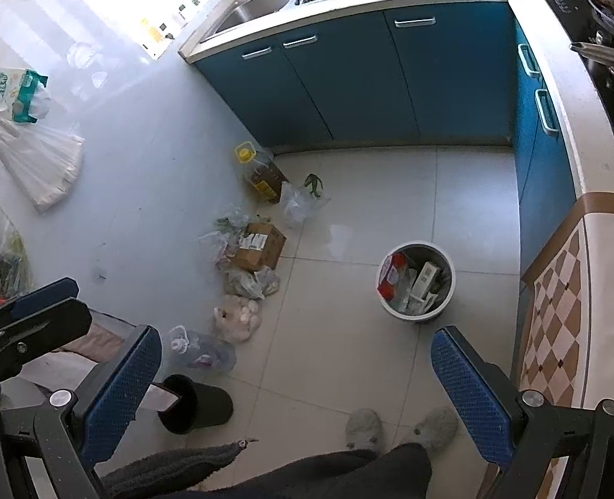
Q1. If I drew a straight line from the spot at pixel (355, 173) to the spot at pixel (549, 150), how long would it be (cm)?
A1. 98.9 cm

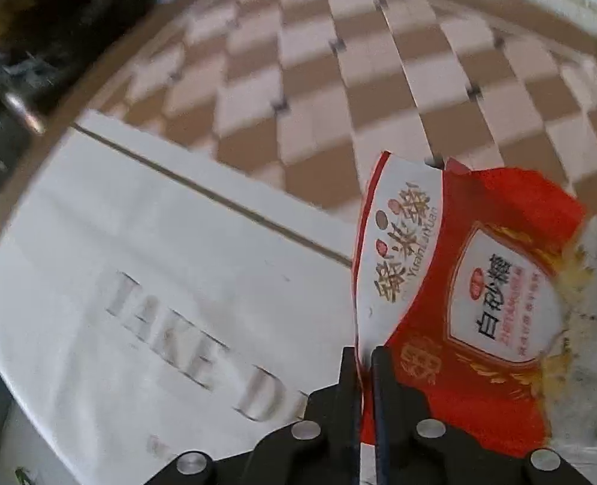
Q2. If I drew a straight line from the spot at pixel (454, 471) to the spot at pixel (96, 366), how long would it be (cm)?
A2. 21.7 cm

